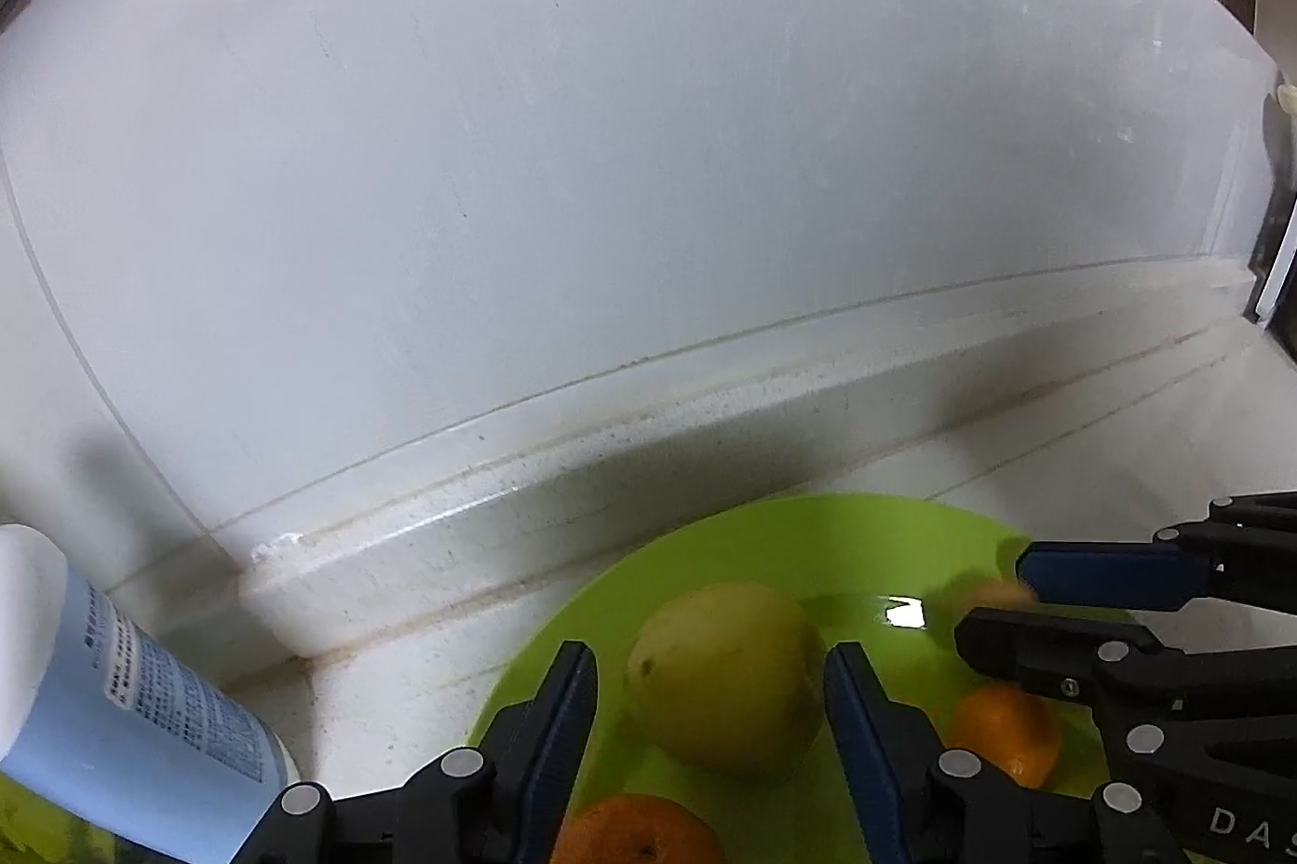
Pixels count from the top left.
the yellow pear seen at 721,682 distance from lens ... 111 mm.
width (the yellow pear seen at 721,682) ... 43 mm.
